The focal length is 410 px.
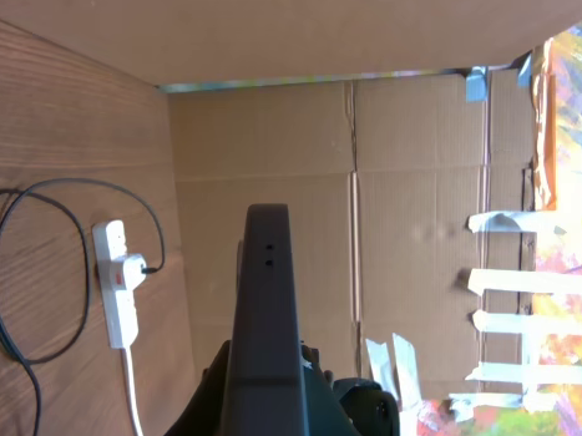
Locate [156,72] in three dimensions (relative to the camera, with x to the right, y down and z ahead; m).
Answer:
(-0.258, -0.277, 0.761)

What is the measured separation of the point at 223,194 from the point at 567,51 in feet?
2.794

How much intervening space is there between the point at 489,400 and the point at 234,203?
2.714 ft

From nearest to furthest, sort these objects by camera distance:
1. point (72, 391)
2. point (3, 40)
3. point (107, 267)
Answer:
point (3, 40), point (72, 391), point (107, 267)

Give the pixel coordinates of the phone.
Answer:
(271, 304)

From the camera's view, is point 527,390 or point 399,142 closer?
point 399,142

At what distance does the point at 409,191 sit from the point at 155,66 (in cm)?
62.4

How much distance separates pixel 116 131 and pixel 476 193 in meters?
0.803

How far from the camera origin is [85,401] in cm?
56.3

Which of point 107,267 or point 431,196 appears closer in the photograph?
point 107,267

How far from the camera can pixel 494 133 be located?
95.7 cm

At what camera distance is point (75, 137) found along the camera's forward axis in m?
0.570

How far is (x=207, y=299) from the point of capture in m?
1.047

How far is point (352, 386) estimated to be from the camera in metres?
0.294

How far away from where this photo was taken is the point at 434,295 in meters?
1.018

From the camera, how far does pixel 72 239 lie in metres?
0.554

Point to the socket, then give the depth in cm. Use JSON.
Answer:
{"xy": [117, 293], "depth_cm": 62.6}

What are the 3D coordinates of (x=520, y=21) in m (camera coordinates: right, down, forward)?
(0.335, -0.287, 0.603)

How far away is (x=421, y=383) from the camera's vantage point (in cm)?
105.7
